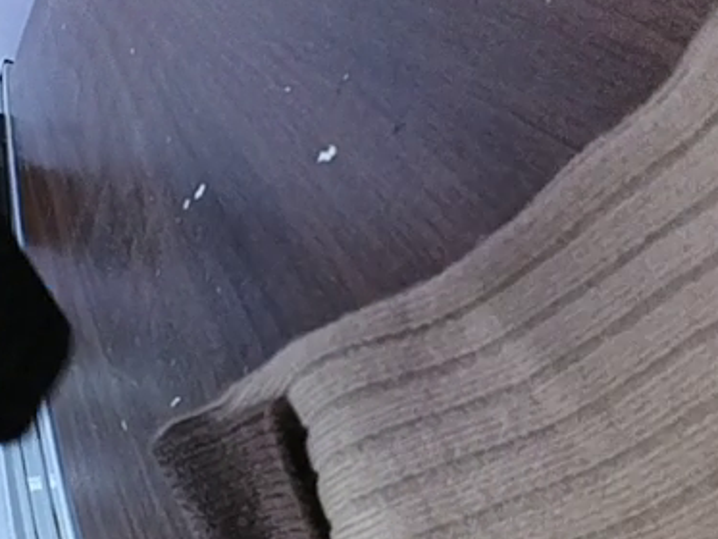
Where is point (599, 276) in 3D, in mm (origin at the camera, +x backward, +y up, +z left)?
(-71, 0, -27)

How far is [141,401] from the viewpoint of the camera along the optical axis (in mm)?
166

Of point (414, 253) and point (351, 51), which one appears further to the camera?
point (351, 51)

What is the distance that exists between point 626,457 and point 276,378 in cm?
6.3

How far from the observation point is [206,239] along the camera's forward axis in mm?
151

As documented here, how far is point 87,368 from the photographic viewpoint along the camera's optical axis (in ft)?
0.677

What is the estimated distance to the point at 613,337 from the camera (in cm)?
6.8

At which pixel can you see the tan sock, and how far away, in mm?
(591, 464), 66 mm

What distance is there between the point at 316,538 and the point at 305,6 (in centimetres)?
10.8

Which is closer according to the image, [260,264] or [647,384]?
[647,384]

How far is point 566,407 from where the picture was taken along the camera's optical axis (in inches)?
2.77

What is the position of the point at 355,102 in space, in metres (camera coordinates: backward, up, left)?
(-0.116, 0.030, 0.000)

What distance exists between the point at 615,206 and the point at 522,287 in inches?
0.62

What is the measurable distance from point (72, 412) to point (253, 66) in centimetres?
14.0

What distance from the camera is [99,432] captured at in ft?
0.620

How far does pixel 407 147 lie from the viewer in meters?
0.104

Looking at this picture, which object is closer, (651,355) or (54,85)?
(651,355)

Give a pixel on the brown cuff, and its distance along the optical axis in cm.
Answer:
[247,522], 9.8 cm

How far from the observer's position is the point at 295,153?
12.8 cm
